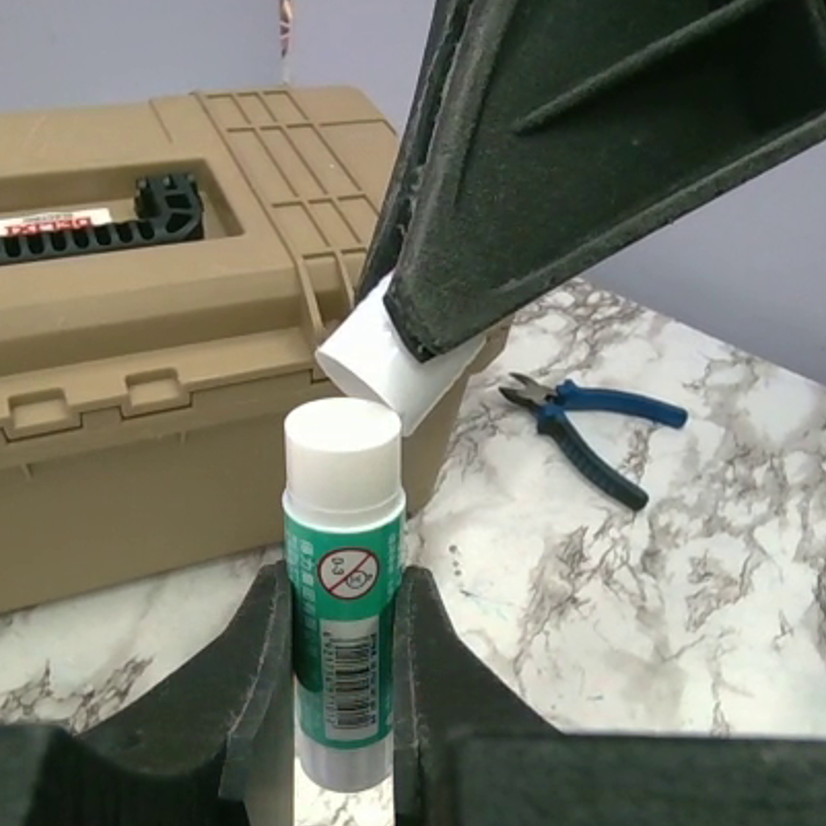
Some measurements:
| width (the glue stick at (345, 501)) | 1.6 cm. |
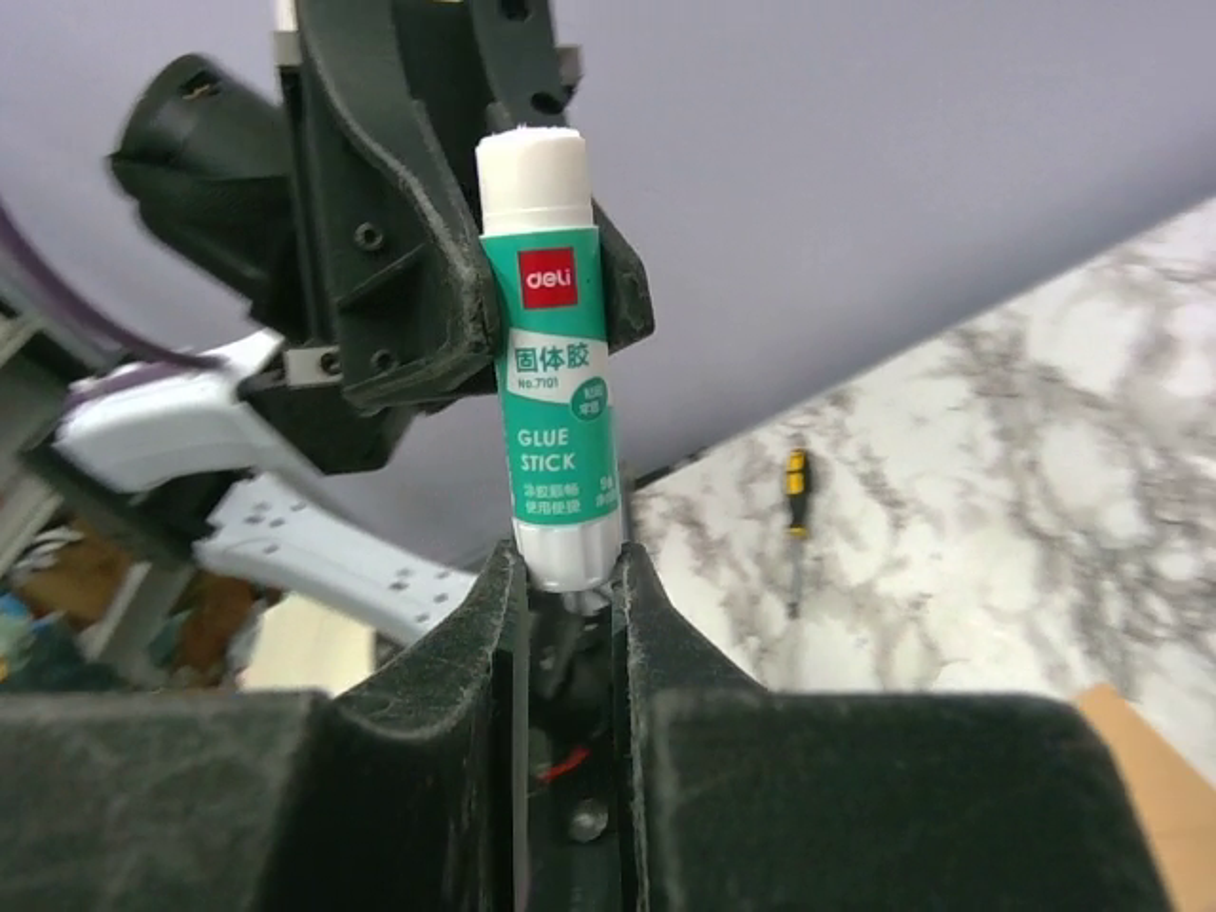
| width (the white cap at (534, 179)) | 1.7 cm. |
